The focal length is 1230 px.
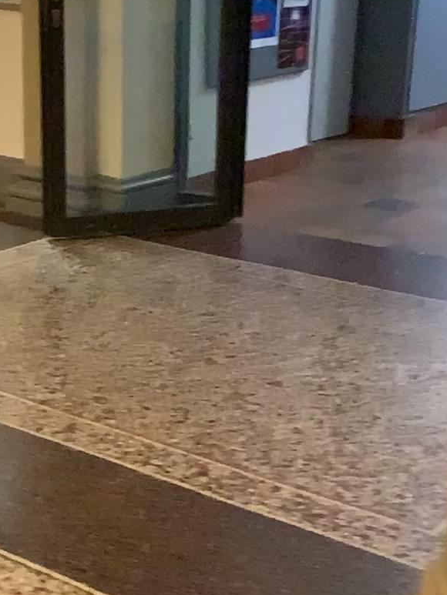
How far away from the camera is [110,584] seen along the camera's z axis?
2.59m

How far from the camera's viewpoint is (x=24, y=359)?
388cm

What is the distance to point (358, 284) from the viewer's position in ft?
15.9

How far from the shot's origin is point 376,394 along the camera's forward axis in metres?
3.69

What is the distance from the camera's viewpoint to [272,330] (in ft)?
14.0

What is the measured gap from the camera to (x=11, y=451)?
3.22 m

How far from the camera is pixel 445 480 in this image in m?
3.05

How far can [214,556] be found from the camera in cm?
274
